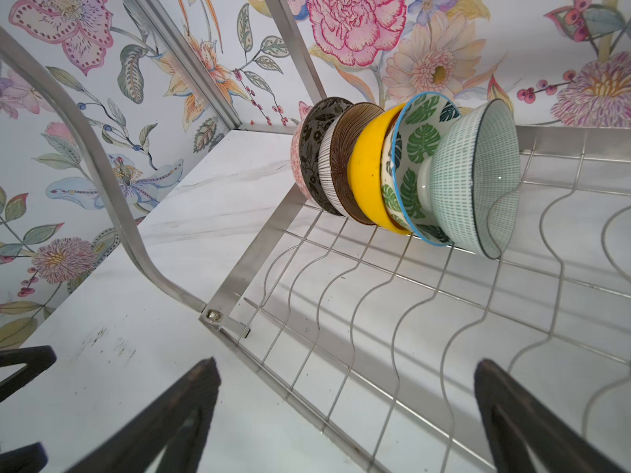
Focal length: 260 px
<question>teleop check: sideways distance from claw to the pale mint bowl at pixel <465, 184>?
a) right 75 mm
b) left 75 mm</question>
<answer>a</answer>
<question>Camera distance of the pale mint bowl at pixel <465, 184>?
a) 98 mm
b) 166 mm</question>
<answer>b</answer>
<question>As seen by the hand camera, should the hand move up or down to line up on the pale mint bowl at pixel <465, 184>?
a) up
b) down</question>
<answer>a</answer>
